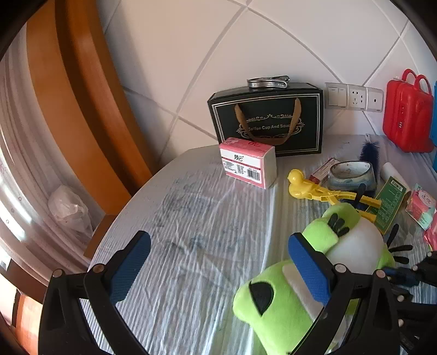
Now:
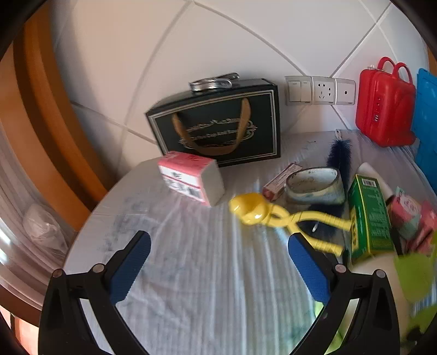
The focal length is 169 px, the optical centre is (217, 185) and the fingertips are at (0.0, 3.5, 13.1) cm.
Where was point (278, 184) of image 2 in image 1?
[322, 173]
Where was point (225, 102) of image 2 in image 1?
[280, 99]
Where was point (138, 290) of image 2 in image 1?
[193, 262]
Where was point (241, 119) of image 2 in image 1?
[293, 116]
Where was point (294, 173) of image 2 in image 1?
[335, 165]
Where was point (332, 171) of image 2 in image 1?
[366, 164]
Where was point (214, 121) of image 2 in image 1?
[270, 115]
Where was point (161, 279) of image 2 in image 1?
[218, 250]
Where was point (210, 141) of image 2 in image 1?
[264, 132]
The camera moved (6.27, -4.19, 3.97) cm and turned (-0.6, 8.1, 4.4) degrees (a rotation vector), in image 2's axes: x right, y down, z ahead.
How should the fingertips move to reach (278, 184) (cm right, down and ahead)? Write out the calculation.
In image 1: (322, 173)
Lens distortion: too large to triangulate
Depth ~ 29.9 cm
Right of the camera ~ 11.1 cm
Down from the camera ~ -0.1 cm
From the fingertips = (right, down, depth) - fingertips = (11.1, -0.1, 29.9) - (0.0, 3.5, 13.1) = (11.1, -3.6, 16.8) cm
Between the fingers? no
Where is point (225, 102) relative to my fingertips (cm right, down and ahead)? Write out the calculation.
In image 1: (280, 99)
Lens distortion: too large to triangulate
Depth ~ 29.1 cm
Right of the camera ~ 1.4 cm
Down from the camera ~ -15.6 cm
From the fingertips = (right, down, depth) - fingertips = (1.4, -15.6, 29.1) - (0.0, 3.5, 13.1) = (1.4, -19.1, 16.0) cm
Between the fingers? no
